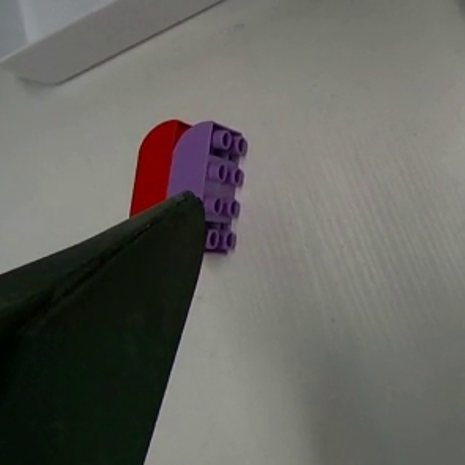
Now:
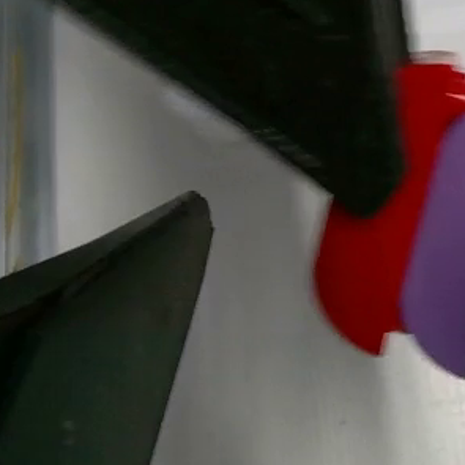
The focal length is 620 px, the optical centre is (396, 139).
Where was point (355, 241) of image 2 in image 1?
moved
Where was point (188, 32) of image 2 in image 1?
moved
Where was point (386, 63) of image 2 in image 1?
moved
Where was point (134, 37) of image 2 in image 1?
moved
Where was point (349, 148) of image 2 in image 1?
moved
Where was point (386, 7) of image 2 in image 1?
moved
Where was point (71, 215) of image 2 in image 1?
out of view
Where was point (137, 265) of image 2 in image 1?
on the gripper
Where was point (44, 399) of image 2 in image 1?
on the gripper
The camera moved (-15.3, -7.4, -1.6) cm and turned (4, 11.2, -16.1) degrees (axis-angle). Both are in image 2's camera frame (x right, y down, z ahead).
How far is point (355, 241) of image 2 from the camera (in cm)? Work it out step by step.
In image 1: it moved, so can't triangulate
Depth ≈ 13.2 cm
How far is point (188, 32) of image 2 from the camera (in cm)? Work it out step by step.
In image 1: it moved, so can't triangulate
Depth ≈ 11.0 cm
